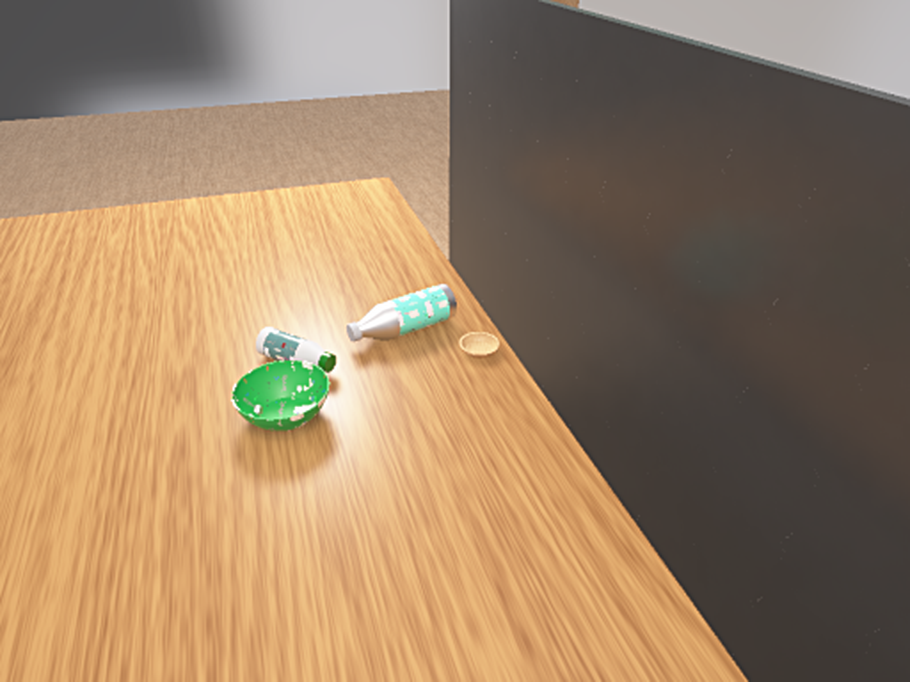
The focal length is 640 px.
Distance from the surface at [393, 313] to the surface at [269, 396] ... 0.238 m
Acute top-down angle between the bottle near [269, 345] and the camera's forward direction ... 63°
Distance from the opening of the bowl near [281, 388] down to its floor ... 0.046 m
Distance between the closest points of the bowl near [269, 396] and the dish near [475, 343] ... 0.229 m
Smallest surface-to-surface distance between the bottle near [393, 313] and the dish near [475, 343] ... 0.056 m
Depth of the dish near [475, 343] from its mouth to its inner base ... 0.012 m
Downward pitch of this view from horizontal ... 34°
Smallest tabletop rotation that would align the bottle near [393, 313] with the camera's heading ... 56°
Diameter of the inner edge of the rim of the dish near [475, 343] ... 0.058 m
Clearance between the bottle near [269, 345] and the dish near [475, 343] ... 0.197 m
